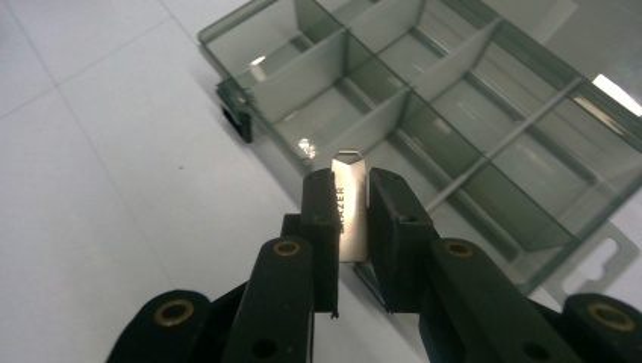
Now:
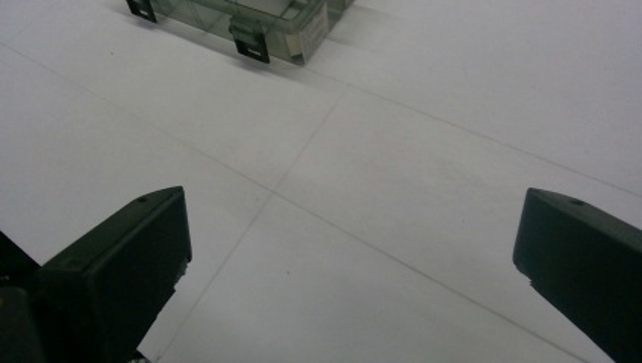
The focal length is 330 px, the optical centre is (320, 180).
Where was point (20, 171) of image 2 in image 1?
[20, 323]
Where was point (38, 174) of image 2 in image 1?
[40, 341]
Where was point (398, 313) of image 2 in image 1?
out of view
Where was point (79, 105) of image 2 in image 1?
[118, 240]
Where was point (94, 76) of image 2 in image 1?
[149, 196]
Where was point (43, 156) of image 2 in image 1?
[53, 310]
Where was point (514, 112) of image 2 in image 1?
out of view
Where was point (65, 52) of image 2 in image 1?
[124, 133]
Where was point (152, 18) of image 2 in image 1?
[247, 139]
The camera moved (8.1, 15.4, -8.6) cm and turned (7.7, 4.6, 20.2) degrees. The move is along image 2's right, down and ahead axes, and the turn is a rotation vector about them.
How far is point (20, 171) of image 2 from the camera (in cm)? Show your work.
Same point in image 1: (20, 323)
Lens distortion: small
Corrected for the turn = (20, 323) rotated by (-7.7, -4.6, -20.2) degrees = (25, 514)
Parallax in y = 514 − 171 = 343 px
Pixels from centre = 514 − 180 = 334 px
Depth = (focal length × move down − pixels from centre × move ahead) / parallax = (330 × 15.4 − 334 × (-8.6)) / 343 = (5082 − (-2872.4)) / 343 = 7954.4 / 343 = 23.2 cm
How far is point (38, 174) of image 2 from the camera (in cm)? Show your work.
Same point in image 1: (40, 341)
Lens distortion: small
Corrected for the turn = (40, 341) rotated by (-7.7, -4.6, -20.2) degrees = (55, 526)
Parallax in y = 526 − 174 = 352 px
Pixels from centre = 526 − 180 = 346 px
Depth = (focal length × move down − pixels from centre × move ahead) / parallax = (330 × 15.4 − 346 × (-8.6)) / 352 = (5082 − (-2975.6)) / 352 = 8057.6 / 352 = 22.9 cm
